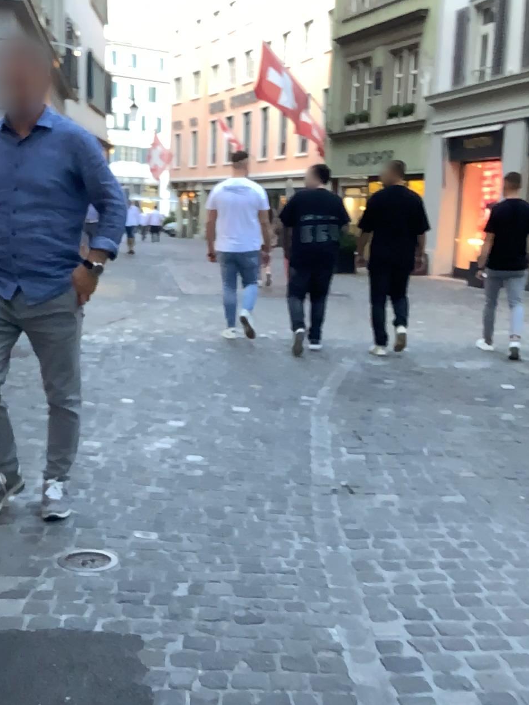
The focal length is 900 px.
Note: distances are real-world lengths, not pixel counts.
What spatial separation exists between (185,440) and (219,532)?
1349mm

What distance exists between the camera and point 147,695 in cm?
227

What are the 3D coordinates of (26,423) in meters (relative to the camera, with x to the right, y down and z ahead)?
(-1.29, 0.38, 4.83)

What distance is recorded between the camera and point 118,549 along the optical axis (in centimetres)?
327

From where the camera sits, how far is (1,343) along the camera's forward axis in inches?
135

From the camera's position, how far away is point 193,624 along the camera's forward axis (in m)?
2.70

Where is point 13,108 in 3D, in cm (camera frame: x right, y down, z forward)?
(-88, -85, 317)

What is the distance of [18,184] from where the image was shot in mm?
3263

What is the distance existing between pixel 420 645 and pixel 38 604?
3.84 feet

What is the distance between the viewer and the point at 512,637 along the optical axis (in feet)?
8.91

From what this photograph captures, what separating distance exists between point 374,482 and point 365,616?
151 centimetres

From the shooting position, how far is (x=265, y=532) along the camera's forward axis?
3.57 metres

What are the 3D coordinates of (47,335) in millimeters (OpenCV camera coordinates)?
(-819, -64, 3384)

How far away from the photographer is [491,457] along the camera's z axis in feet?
15.9

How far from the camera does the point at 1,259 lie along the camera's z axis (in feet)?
10.8
